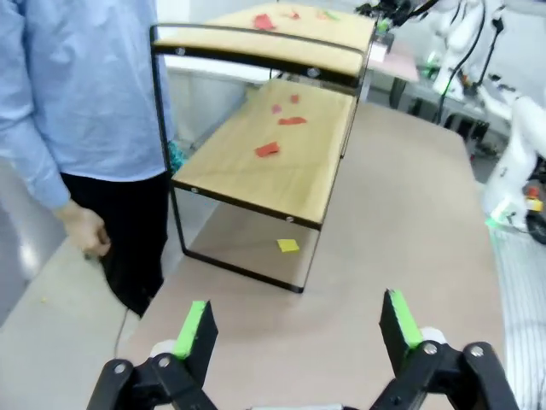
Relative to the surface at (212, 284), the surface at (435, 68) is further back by 148.5 cm.
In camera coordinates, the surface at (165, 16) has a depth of 164.6 cm.
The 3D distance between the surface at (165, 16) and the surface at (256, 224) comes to 180.3 cm.
